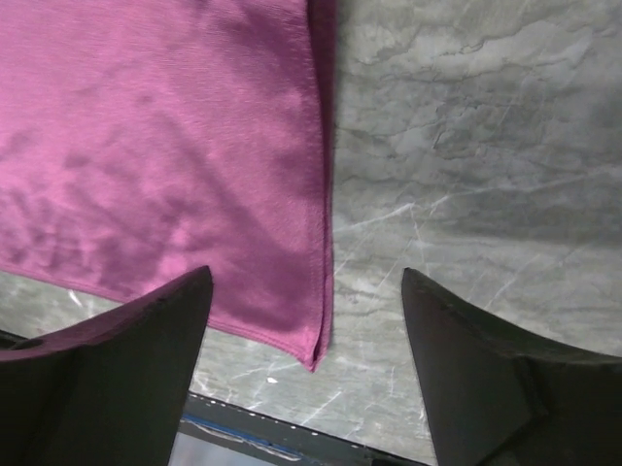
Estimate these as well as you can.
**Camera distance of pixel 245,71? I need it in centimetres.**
14.4 centimeters.

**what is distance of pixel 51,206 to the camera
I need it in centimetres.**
23.8 centimeters.

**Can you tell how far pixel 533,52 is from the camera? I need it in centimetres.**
11.3 centimeters.

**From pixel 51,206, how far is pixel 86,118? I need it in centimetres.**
8.8 centimeters.

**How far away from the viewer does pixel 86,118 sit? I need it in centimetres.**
18.3 centimeters.

